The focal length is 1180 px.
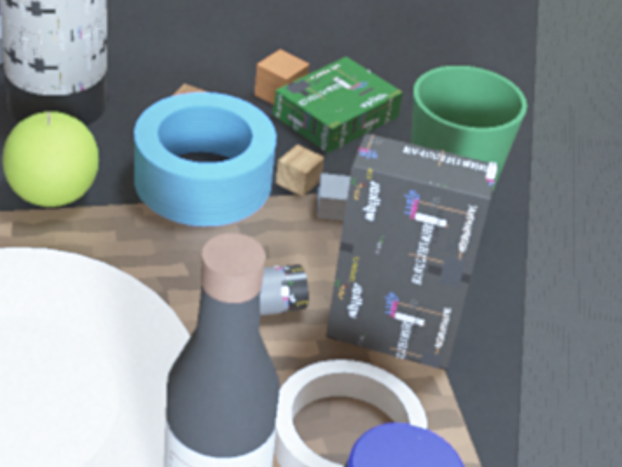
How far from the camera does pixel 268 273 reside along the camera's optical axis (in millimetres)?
838

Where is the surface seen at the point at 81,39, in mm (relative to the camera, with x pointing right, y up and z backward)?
(-186, 157, -938)

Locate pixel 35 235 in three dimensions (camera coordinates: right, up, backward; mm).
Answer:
(-211, -2, -889)

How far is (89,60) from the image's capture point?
0.959m

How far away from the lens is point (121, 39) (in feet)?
3.628

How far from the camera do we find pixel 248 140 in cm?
94.9

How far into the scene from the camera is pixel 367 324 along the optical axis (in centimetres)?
82.3

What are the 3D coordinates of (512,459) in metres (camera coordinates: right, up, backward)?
(0.128, -0.144, -0.786)

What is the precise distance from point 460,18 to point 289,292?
1.533 ft

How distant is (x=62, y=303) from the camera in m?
0.828

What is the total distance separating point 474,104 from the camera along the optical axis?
3.051 feet

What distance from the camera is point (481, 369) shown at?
84.0 cm

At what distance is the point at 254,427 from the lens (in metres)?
0.605
